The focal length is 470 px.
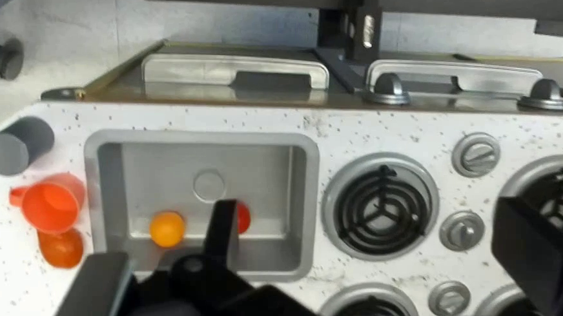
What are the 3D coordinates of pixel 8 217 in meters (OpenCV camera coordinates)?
(-0.303, 0.066, 0.532)

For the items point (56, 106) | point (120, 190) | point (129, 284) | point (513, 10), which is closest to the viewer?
point (129, 284)

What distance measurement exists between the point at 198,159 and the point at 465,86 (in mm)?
352

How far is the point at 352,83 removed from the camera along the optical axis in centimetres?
58.1

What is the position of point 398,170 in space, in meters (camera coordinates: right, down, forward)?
(0.132, 0.014, 0.531)

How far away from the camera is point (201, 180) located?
604 mm

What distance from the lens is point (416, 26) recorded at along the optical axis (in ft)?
3.392

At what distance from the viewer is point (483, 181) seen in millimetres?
533

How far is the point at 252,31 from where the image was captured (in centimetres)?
101.9

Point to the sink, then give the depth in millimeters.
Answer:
(165, 169), 598 millimeters

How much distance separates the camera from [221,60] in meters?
0.618

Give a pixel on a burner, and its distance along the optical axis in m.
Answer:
(381,213), 0.530 m

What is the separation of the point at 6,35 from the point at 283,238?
2.579ft

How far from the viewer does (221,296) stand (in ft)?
0.322

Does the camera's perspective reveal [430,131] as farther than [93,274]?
Yes

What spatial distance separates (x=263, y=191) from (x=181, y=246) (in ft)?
0.416

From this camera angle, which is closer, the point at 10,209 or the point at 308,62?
the point at 10,209

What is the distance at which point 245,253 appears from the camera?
59.9cm

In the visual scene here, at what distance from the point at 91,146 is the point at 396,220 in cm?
34.6
